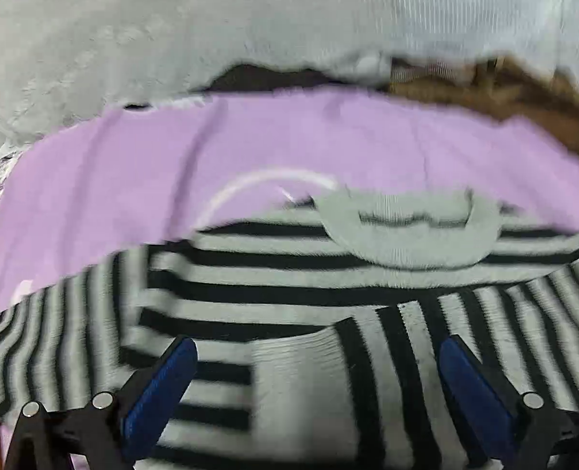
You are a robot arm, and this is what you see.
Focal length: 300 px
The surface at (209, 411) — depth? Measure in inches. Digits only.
5.3
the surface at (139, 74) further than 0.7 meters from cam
No.
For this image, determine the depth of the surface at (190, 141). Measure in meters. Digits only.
0.303
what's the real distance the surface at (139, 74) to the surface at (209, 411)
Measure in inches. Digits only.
21.4
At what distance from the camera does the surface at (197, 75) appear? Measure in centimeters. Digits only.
44.9
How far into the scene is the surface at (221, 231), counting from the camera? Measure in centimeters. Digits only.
22.7
